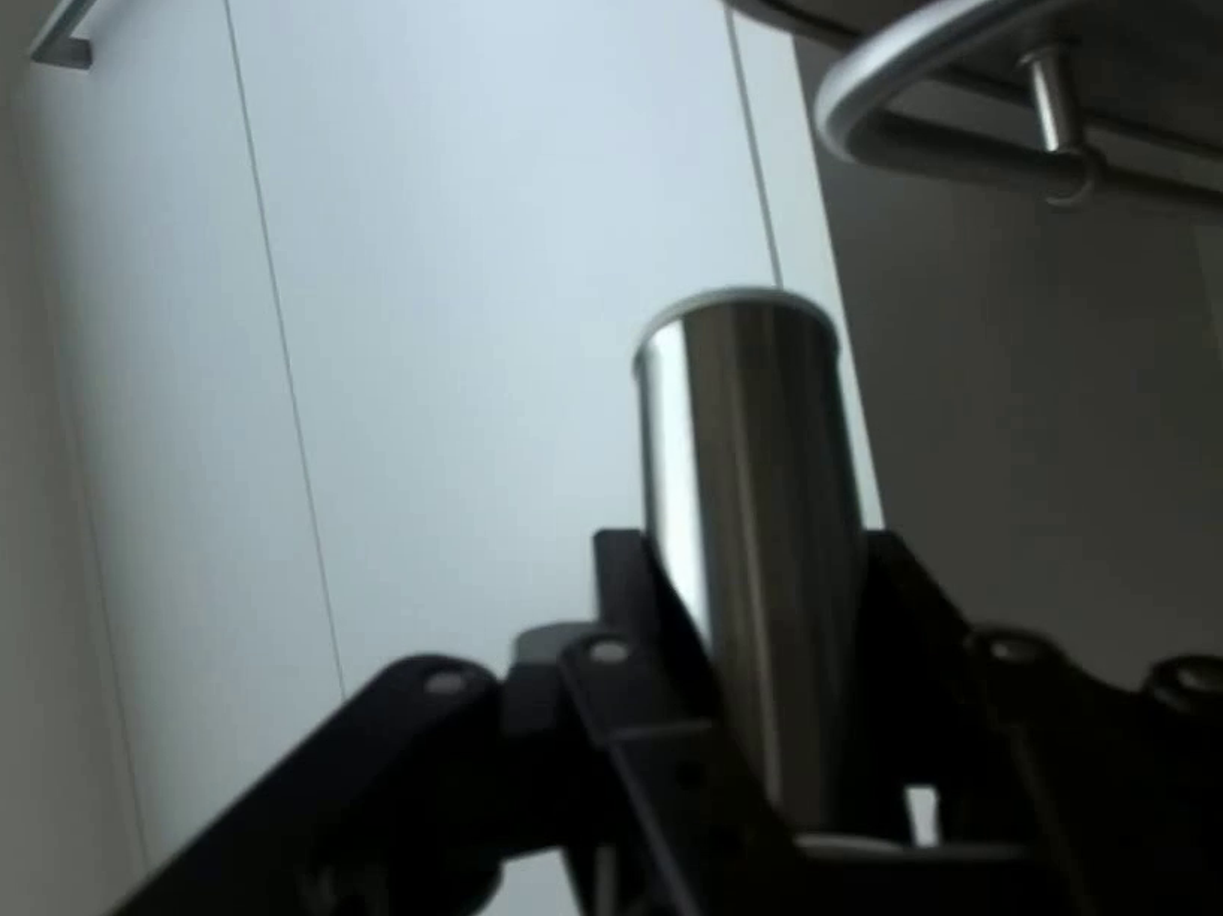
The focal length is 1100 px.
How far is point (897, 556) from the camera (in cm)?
15.3
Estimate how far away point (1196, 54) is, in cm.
28.5
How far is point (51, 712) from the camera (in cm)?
78.2
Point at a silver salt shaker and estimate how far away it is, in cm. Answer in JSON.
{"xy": [748, 434], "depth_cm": 15.0}
